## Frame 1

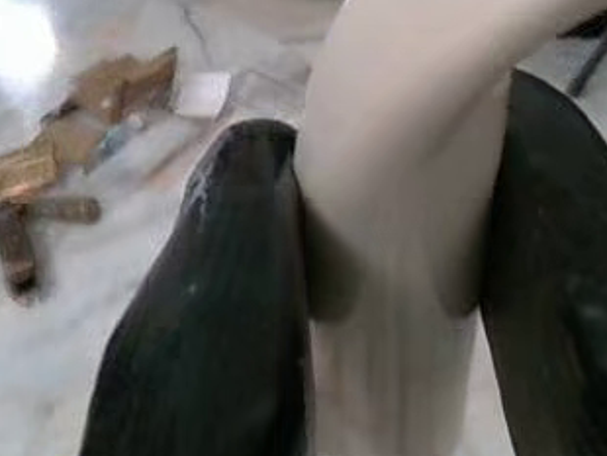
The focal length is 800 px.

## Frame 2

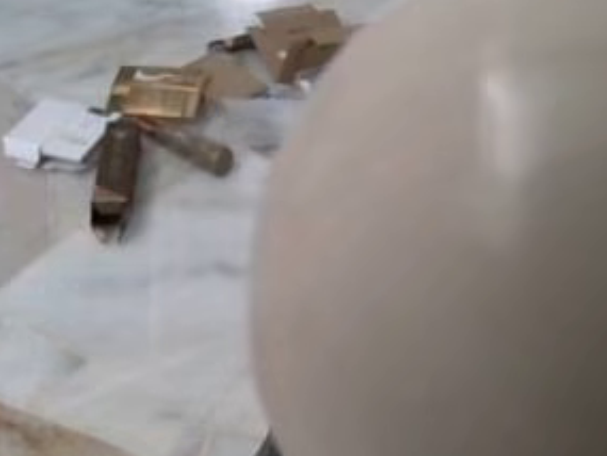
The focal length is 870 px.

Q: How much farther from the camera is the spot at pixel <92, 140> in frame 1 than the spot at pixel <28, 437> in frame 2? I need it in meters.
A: 0.435 meters.
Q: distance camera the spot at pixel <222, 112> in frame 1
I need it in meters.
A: 1.405 meters.
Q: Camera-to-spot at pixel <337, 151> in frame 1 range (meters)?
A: 0.071 meters.
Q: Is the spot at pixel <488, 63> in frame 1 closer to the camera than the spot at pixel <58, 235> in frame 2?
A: Yep.
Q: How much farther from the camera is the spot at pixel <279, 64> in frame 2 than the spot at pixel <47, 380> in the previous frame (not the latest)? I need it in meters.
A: 0.319 meters.
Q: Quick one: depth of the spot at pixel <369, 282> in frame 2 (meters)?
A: 0.063 meters.
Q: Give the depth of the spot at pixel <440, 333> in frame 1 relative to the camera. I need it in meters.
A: 0.089 meters.
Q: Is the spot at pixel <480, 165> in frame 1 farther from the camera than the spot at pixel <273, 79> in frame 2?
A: Nope.
